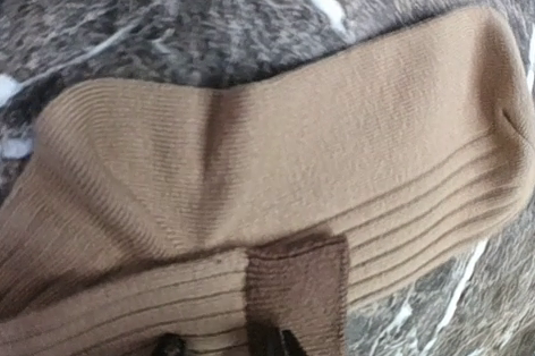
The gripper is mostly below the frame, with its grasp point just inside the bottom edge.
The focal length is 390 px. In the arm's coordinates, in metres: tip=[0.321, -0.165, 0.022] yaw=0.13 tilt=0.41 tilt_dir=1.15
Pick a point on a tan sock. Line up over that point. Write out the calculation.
Tan sock: at (381, 157)
Going straight down, the gripper lands at: (228, 346)
Offset right in the image ≈ 0.044 m
Offset up in the image ≈ 0.048 m
Image right, in the arm's axes = (cos(yaw), sin(yaw)) = (cos(0.13), sin(0.13)) = (0.992, 0.130)
Image up, in the arm's axes = (-sin(yaw), cos(yaw)) = (-0.130, 0.992)
Move = offset right × image right + offset up × image up = 0.044 × (0.992, 0.130) + 0.048 × (-0.130, 0.992) = (0.037, 0.053) m
Goal = tip + move = (0.321, -0.165) + (0.037, 0.053) = (0.358, -0.112) m
Length of the move = √(0.037² + 0.053²) = 0.065 m
Lined up before moving (within 0.02 m)? 0.065 ≥ 0.02, so no
